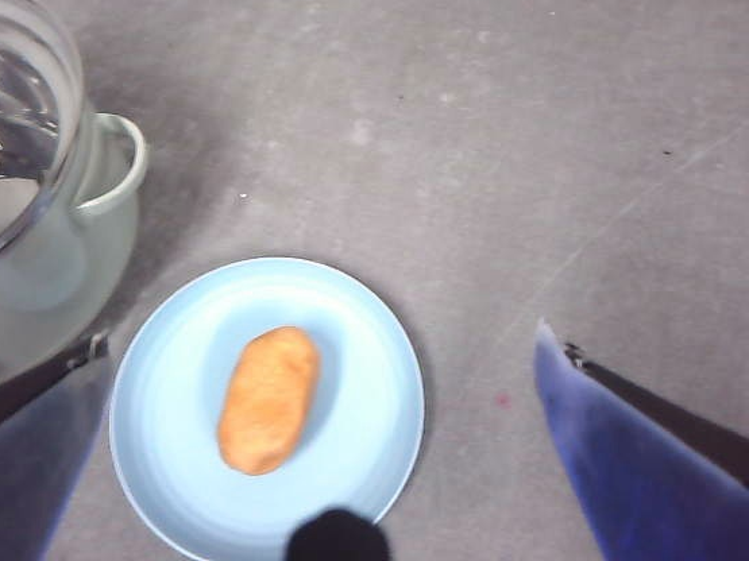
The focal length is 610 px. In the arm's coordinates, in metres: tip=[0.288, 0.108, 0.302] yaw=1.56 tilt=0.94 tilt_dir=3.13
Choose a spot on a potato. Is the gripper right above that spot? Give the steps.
Potato: at (267, 399)
Where the gripper would land: (321, 526)
Offset right in the image: about -0.033 m
Offset up in the image: about 0.060 m
Image right, in the arm's axes = (cos(yaw), sin(yaw)) = (cos(1.56), sin(1.56)) = (0.011, 1.000)
Image up, in the arm's axes = (-sin(yaw), cos(yaw)) = (-1.000, 0.011)
Move = offset right * image right + offset up * image up = -0.033 * (0.011, 1.000) + 0.060 * (-1.000, 0.011) = (-0.060, -0.032) m
New position = tip + move = (0.288, 0.108) + (-0.060, -0.032) = (0.228, 0.076) m
Distance to move = sqrt((-0.060)^2 + (-0.032)^2) = 0.068 m
Lined up (within 0.02 m)? 0.068 >= 0.02, so no
